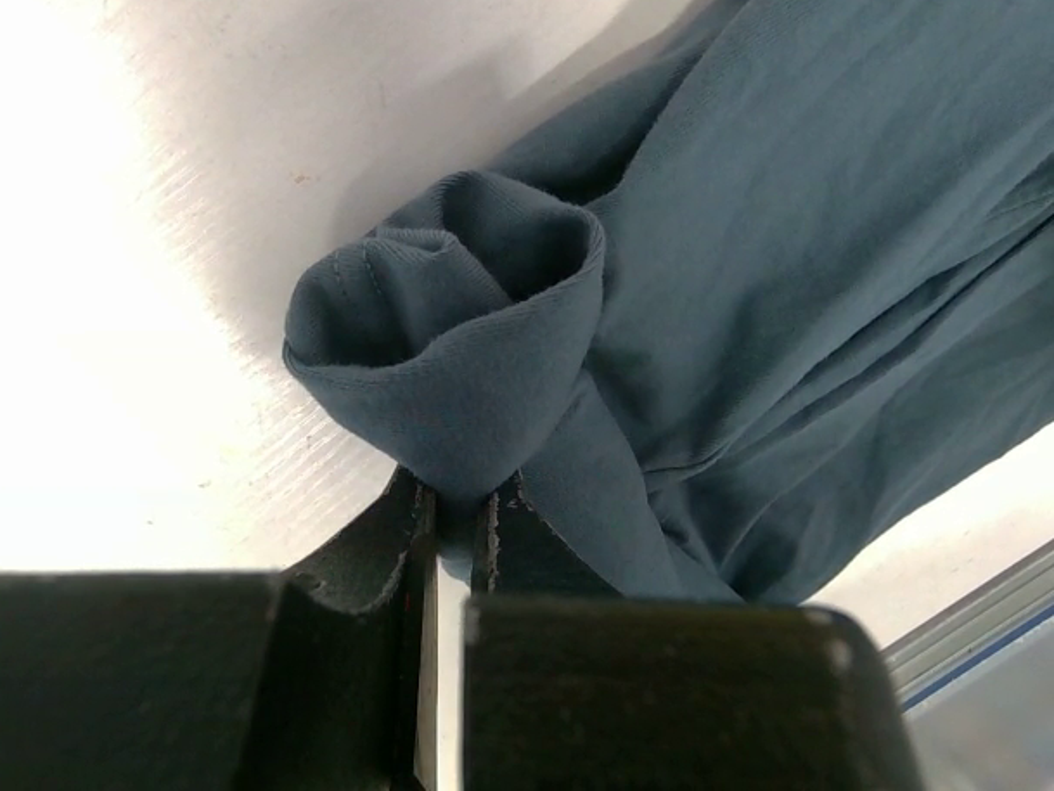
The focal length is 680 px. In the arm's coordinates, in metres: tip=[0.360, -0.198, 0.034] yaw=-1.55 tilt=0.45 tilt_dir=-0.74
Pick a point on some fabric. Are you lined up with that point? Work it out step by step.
Fabric: at (739, 305)
Going straight down, the gripper lands at: (444, 401)
Error right in the image ≈ 0.074 m
Error up in the image ≈ 0.020 m
Image right, in the arm's axes = (cos(yaw), sin(yaw)) = (cos(-1.55), sin(-1.55)) = (0.021, -1.000)
Image up, in the arm's axes = (-sin(yaw), cos(yaw)) = (1.000, 0.021)
Move = error right * image right + error up * image up = 0.074 * (0.021, -1.000) + 0.020 * (1.000, 0.021) = (0.022, -0.074) m
New position = tip + move = (0.360, -0.198) + (0.022, -0.074) = (0.382, -0.272) m
Length of the move = sqrt(0.022^2 + (-0.074)^2) = 0.077 m
Lined up (within 0.02 m)? 0.077 >= 0.02, so no
